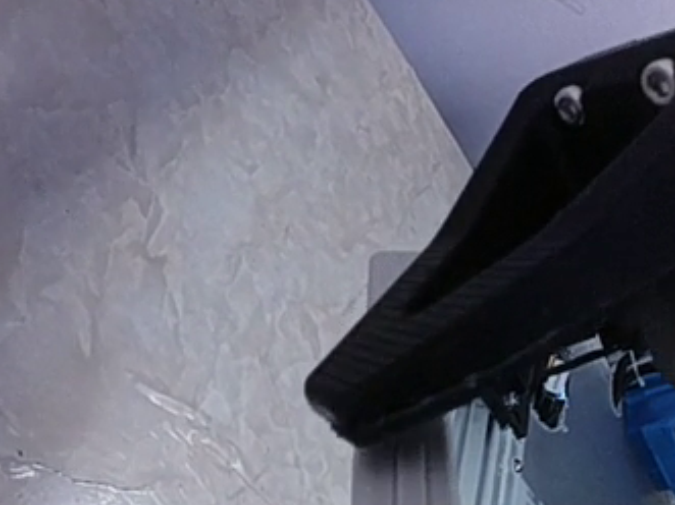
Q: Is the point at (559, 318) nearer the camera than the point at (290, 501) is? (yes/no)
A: Yes.
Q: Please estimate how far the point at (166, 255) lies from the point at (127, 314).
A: 0.036 m.
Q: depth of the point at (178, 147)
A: 0.310 m.
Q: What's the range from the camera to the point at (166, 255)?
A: 0.282 m.
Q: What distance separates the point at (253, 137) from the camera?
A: 0.365 m.
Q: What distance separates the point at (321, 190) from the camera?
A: 0.401 m.
